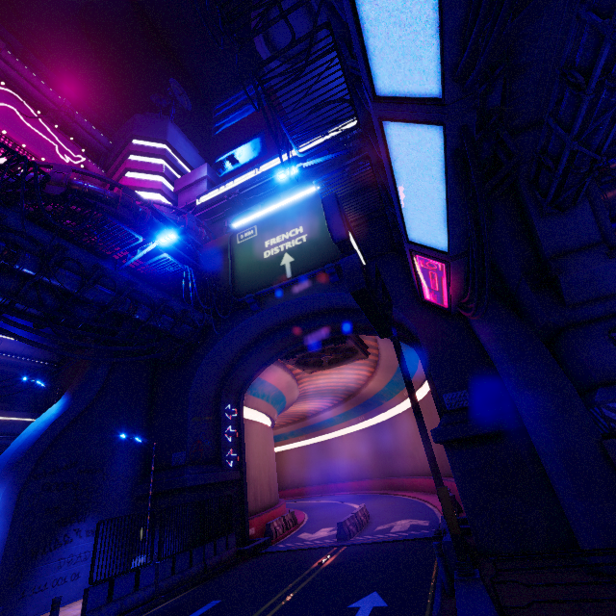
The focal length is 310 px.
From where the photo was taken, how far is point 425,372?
51.5 ft

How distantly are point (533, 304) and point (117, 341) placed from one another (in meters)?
17.8

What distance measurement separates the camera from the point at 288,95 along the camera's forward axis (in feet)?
102

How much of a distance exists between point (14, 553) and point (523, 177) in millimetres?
22808

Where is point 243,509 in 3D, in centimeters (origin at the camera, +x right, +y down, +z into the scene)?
(-392, 1235, 1886)

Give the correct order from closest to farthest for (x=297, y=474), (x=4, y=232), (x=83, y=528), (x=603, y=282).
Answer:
(x=603, y=282) < (x=4, y=232) < (x=83, y=528) < (x=297, y=474)

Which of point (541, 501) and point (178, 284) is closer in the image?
point (541, 501)

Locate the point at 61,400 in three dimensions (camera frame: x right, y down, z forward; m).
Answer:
(-12.06, 4.54, 15.05)

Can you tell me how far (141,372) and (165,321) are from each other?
4.69m

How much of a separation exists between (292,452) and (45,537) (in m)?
47.6

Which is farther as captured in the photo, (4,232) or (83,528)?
(83,528)

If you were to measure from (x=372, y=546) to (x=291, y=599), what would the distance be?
19.6ft

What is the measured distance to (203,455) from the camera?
17562 millimetres

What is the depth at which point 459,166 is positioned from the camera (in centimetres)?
618

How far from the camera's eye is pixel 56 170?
15195 mm

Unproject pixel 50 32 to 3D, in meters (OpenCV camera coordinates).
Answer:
(-39.42, -42.22, 47.16)

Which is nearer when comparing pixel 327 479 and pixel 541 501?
pixel 541 501

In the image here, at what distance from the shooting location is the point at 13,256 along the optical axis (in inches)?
432

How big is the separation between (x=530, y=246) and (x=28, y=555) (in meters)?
22.1

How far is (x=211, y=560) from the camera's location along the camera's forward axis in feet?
46.7

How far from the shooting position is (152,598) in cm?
1136

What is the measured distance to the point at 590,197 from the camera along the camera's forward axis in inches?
412

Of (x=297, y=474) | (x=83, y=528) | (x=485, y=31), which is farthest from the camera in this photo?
(x=297, y=474)
